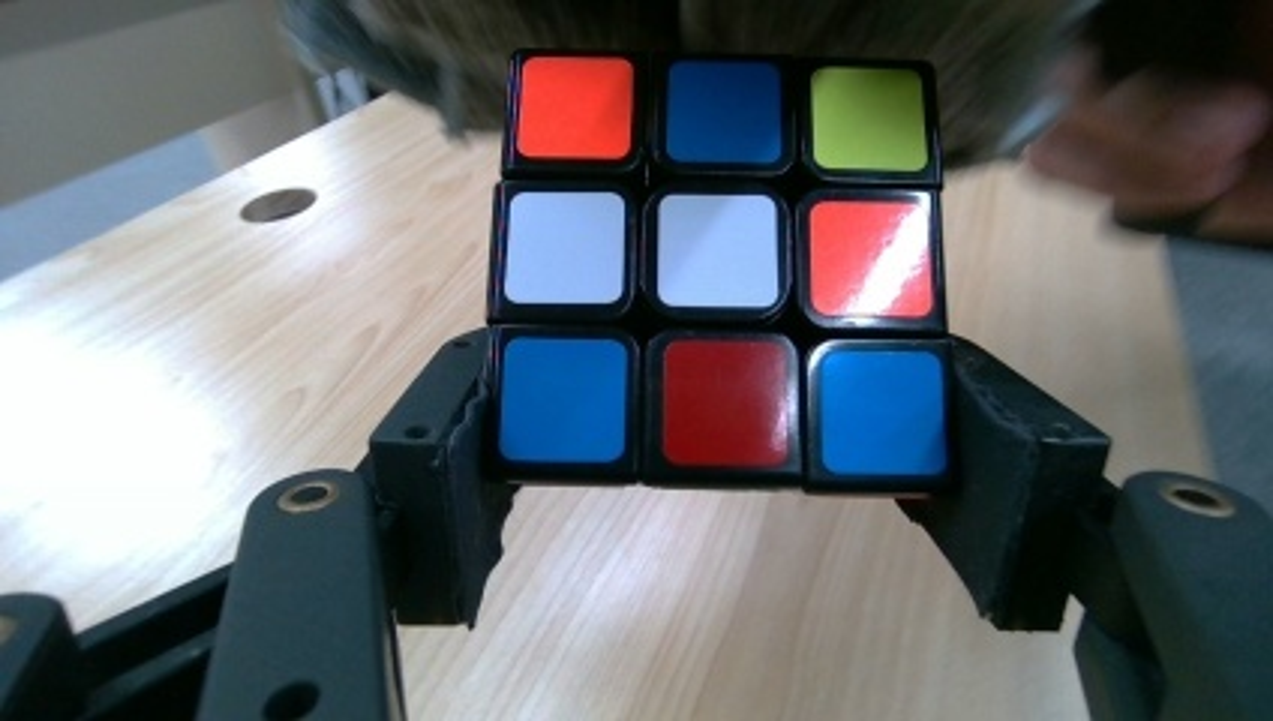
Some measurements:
the depth at the colour cube? Answer in cm. Roughly is fine. Write numbers in words.
=> nine centimetres
What's the grasp width for the colour cube? Answer in cm. Roughly is fine. Write numbers in words.
=> six centimetres
